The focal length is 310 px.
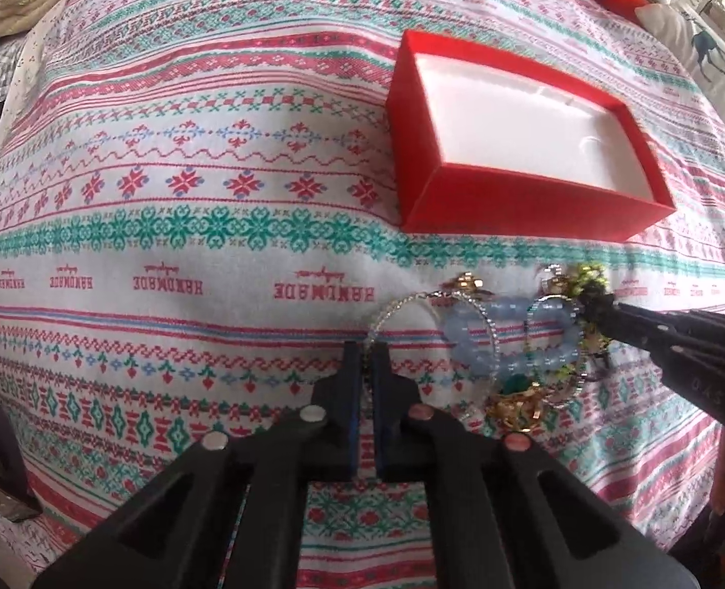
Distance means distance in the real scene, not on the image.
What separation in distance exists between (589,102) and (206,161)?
246mm

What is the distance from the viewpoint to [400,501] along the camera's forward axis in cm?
11.1

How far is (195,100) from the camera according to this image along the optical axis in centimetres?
13.7

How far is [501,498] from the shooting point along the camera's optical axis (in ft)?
0.182

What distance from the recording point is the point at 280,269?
0.125 m

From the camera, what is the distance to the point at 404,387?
9.2cm

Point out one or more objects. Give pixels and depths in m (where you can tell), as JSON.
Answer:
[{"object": "red box", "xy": [525, 203], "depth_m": 0.124}, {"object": "pale blue bead bracelet", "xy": [509, 335]}, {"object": "deer-print pillow", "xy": [704, 55]}, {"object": "silver hoop", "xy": [407, 309]}]

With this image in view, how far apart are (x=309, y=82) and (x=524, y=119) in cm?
12.7

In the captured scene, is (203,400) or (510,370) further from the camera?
(510,370)

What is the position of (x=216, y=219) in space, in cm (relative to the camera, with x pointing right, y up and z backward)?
(-6.2, 3.1, -12.1)

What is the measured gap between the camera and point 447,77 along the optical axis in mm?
135

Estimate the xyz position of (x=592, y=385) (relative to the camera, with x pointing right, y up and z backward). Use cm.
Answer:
(13.8, -5.8, -14.6)

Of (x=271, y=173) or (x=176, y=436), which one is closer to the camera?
(x=176, y=436)

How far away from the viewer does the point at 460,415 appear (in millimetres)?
134

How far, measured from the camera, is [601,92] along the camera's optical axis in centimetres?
13.6

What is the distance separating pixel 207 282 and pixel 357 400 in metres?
0.078

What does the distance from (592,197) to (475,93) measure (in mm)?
83

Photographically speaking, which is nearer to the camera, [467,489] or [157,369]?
[467,489]
